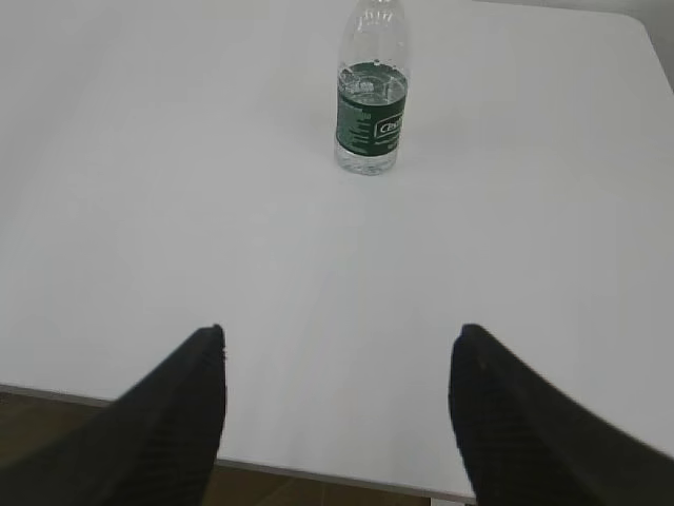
Find how much deeper the spot at (298,159) is than the bottle near (372,91) in this image. Report lengths in millimetres. Answer: Roughly 77 millimeters.
Checking: how far is the bottle near (372,91) from the spot at (26,205), in millimetres? Answer: Roughly 304 millimeters.
Which is farther away in this picture, the spot at (26,205) or the spot at (534,32)? Answer: The spot at (534,32).
Which is nearer in depth, the spot at (554,337) or the spot at (432,112)? Answer: The spot at (554,337).
Taking depth into account, what's the distance between the spot at (298,159) and the spot at (86,161), in millimetres? Answer: Roughly 191 millimeters.
